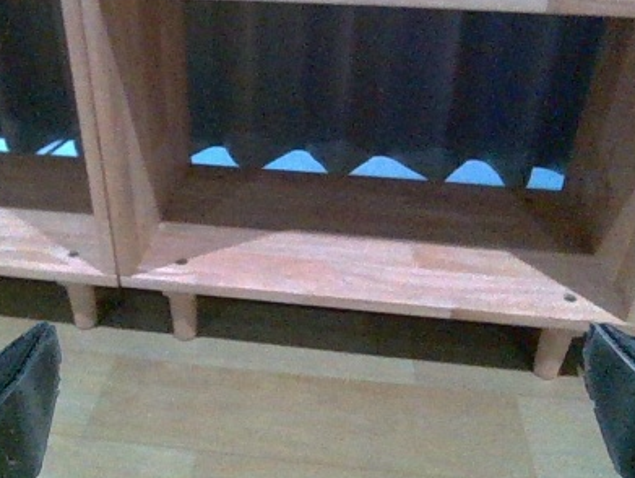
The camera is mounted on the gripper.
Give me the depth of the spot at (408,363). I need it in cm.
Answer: around 83.1 centimeters
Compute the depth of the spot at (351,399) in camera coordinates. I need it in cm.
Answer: around 78.7 centimeters
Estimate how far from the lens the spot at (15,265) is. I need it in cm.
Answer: around 75.9 centimeters
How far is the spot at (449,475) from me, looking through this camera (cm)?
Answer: around 71.5 centimeters
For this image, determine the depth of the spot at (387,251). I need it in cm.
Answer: around 84.3 centimeters
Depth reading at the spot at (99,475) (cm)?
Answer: around 68.5 centimeters
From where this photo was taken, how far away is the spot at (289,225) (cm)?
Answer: around 87.5 centimeters
